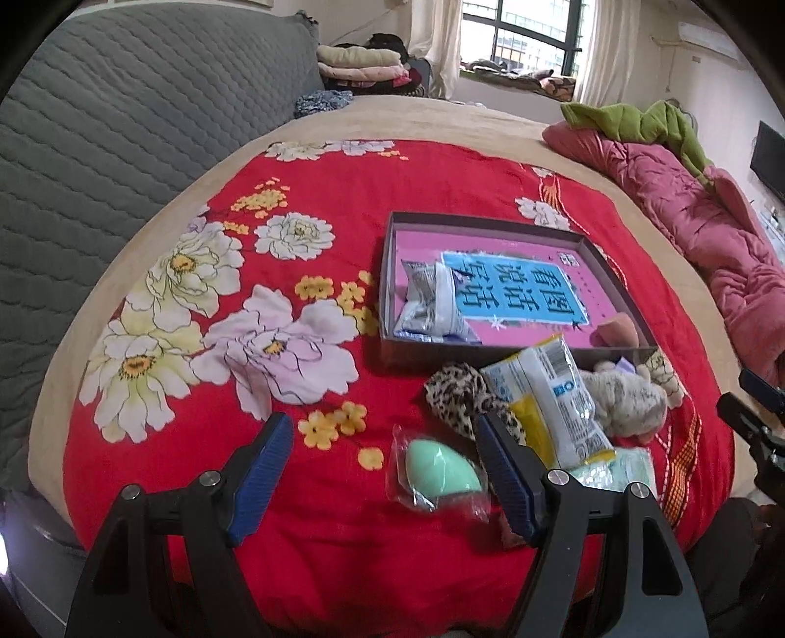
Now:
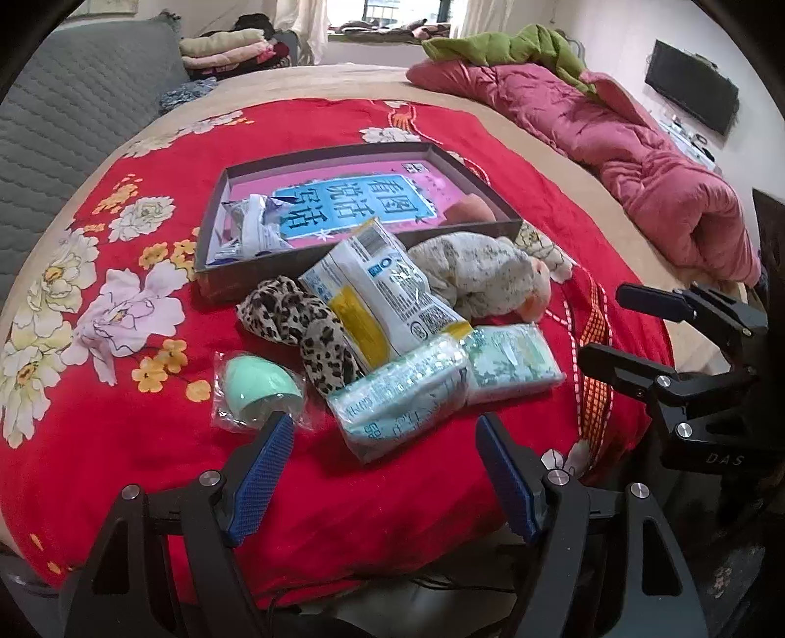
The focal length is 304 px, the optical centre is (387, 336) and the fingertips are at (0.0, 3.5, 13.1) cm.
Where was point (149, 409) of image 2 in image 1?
[313, 464]
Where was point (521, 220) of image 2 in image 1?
[657, 347]
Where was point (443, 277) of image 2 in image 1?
[607, 409]
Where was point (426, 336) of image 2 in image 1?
[585, 457]
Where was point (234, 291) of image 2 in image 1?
[412, 362]
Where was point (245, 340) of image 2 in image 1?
[429, 423]
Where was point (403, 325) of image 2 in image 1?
[571, 445]
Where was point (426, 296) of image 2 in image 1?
[591, 422]
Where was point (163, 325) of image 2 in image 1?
[333, 378]
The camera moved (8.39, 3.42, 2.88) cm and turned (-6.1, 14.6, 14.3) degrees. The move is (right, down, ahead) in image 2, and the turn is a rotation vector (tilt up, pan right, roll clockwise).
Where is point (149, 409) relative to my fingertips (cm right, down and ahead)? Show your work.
Match in image 1: (313, 464)
Lens distortion: too large to triangulate
Depth ≈ 15.4 cm
Right of the camera ≈ -16.1 cm
Down from the camera ≈ 4.9 cm
Offset = (right, down, depth) − fingertips = (-16.1, 4.9, 15.4) − (0.0, 3.5, 13.1) = (-16.1, 1.4, 2.3) cm
Between the fingers? no
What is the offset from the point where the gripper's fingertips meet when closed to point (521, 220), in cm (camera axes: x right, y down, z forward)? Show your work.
Match in image 1: (657, 347)
Lens distortion: noticeable, but triangulation still works here
Without the rotation = (657, 347) rotated by (6.1, -14.6, -14.3) degrees = (536, 267)
Shift in y = 267 − 220 = 47 px
Pixels from centre = 267 − 336 = -69 px
Depth = (focal length × move down − pixels from centre × move ahead) / shift = (304 × 3.42 − (-69) × 2.88) / 47 = (1039.68 − (-198.72)) / 47 = 1238.4 / 47 = 26.3 cm
Right of the camera ≈ 13.2 cm
Down from the camera ≈ -11.5 cm
Offset = (right, down, depth) − fingertips = (13.2, -11.5, 26.3) − (0.0, 3.5, 13.1) = (13.2, -15.0, 13.2) cm
Between the fingers? no
